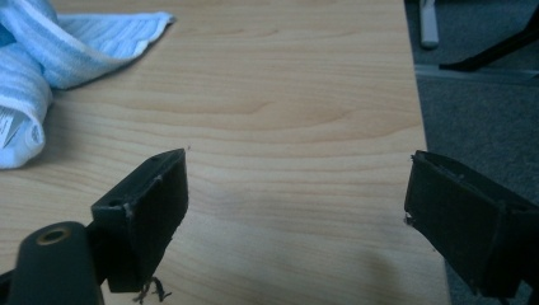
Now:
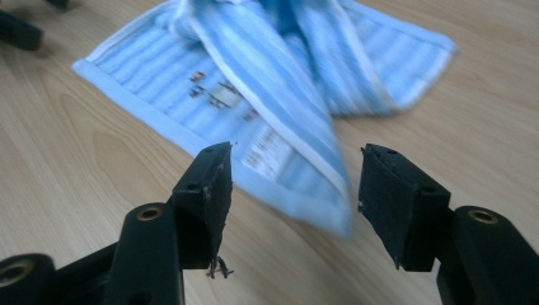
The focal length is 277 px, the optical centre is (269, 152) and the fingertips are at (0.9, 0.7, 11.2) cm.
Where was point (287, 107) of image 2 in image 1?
out of view
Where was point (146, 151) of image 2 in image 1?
out of view
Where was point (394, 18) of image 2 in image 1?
[125, 15]
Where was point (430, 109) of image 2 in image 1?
[154, 58]
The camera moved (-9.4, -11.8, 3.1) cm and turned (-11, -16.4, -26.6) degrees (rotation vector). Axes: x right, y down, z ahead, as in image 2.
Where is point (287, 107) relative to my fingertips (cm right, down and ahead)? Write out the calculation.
Same point in image 1: out of view, so can't triangulate
Depth by eye ≈ 18.0 cm
Right of the camera = (x - centre x) · depth / focal length = (287 - 269) · 18.0 / 277 = 1.2 cm
Down from the camera = (y - centre y) · depth / focal length = (107 - 152) · 18.0 / 277 = -2.9 cm
From the fingertips = (right, down, depth) - fingertips = (1.2, -2.9, 18.0) - (0.9, 0.7, 11.2) = (0.3, -3.6, 6.8) cm
Between the fingers? no
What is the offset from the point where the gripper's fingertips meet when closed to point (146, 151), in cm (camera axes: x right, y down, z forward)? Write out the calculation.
Same point in image 1: out of view, so can't triangulate
Depth by eye ≈ 19.3 cm
Right of the camera = (x - centre x) · depth / focal length = (146 - 269) · 19.3 / 277 = -8.6 cm
Down from the camera = (y - centre y) · depth / focal length = (151 - 152) · 19.3 / 277 = -0.1 cm
From the fingertips = (right, down, depth) - fingertips = (-8.6, -0.1, 19.3) - (0.9, 0.7, 11.2) = (-9.5, -0.8, 8.1) cm
Between the fingers? no
